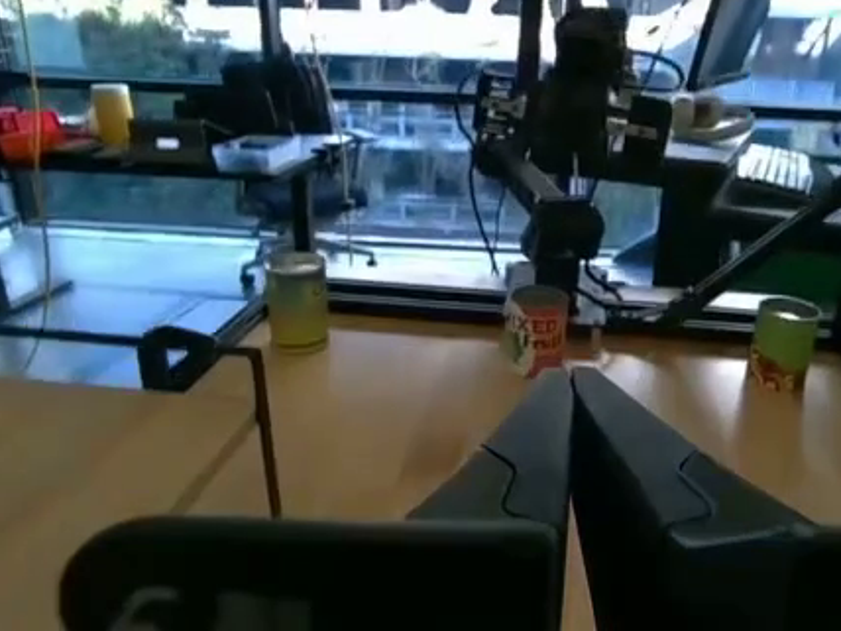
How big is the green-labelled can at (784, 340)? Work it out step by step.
Real size ≈ 10.0 cm
Edge pixels: (774, 391), (792, 300)
Size in pixels = √((792 − 774)² + (391 − 300)²) = 93 px
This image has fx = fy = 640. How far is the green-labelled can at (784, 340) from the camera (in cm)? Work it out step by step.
Distance = focal length × real size ÷ size in pixels = 640 × 10.0 ÷ 93 = 68.8 cm
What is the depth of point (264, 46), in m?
3.01
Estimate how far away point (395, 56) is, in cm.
307.3
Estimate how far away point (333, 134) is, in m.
2.81
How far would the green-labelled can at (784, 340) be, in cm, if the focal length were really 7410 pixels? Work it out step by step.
Distance = focal length × real size ÷ size in pixels = 7410 × 10.0 ÷ 93 = 796.8 cm
